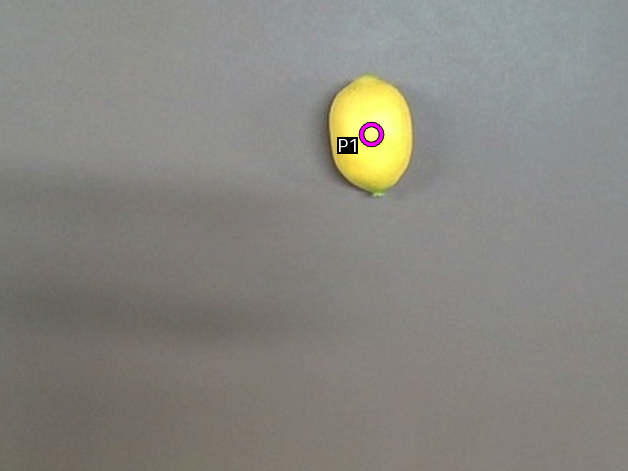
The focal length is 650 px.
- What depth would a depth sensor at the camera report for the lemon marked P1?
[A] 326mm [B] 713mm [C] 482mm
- [C]
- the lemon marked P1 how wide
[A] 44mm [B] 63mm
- [B]
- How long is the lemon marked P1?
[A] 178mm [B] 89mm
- [B]
